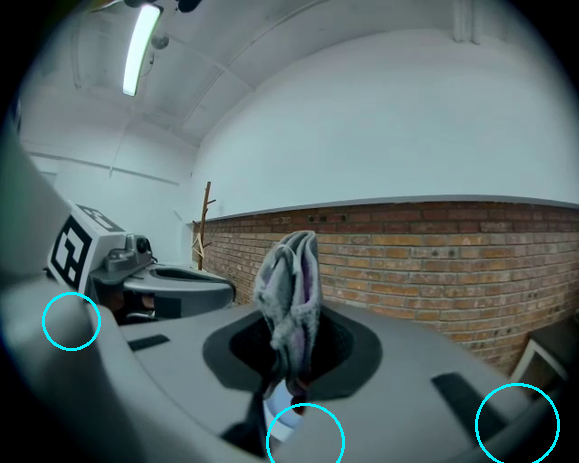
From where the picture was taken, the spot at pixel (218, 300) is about 11.1 cm away.
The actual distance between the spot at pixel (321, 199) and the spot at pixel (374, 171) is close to 27.0 cm.
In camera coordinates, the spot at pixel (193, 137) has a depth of 224.8 cm.
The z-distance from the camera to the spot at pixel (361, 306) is 60.7 cm.
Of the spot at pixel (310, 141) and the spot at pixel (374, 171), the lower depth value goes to the spot at pixel (374, 171).
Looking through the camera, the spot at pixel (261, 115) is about 105.2 cm away.
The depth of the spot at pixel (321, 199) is 64.5 cm.
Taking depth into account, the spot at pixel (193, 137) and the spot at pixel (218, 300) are 366.3 cm apart.
